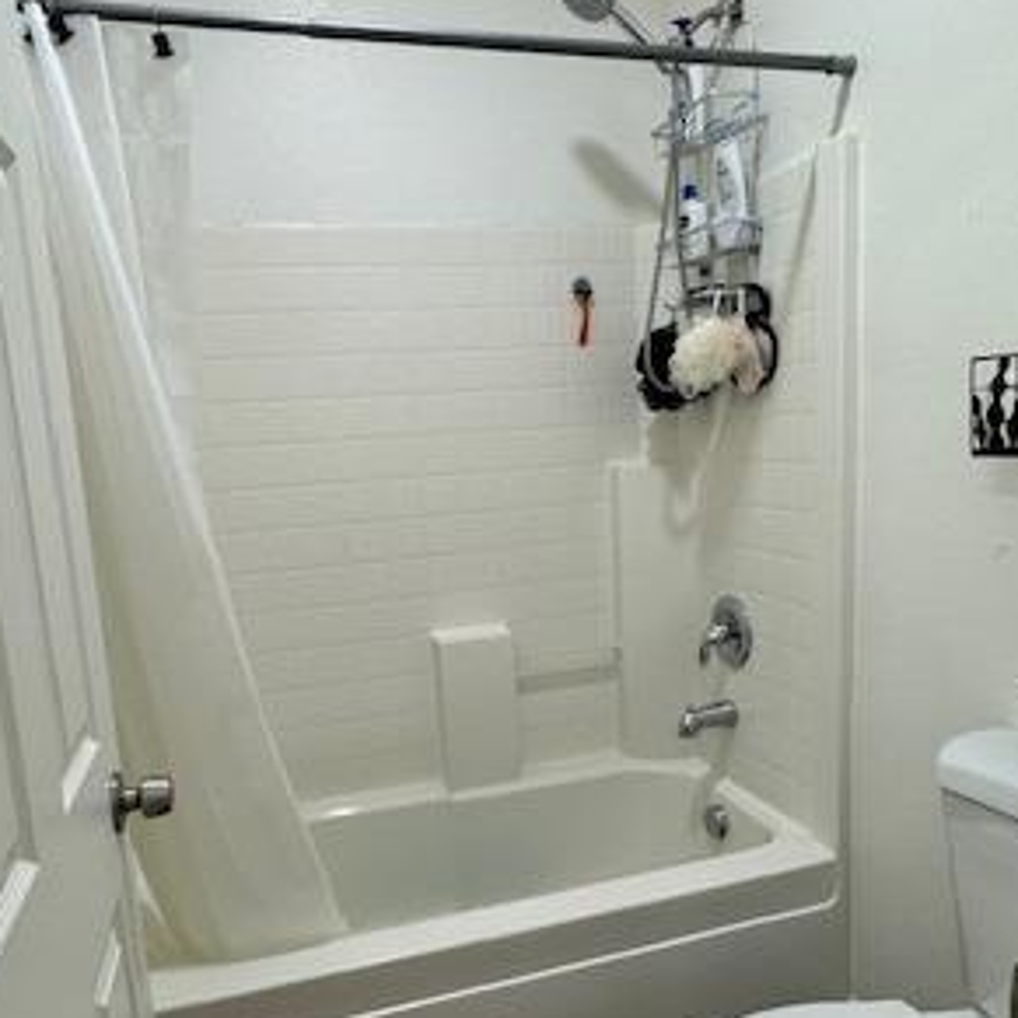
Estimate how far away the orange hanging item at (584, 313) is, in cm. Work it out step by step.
Opposite edges: (582, 276), (582, 349)
Real span ≈ 17.8 cm
Span in pixels = 349 − 276 = 73 px
Focal length ≈ 920 px
Depth = focal length × real span ÷ span in pixels = 920 × 17.8 ÷ 73 = 224.3 cm
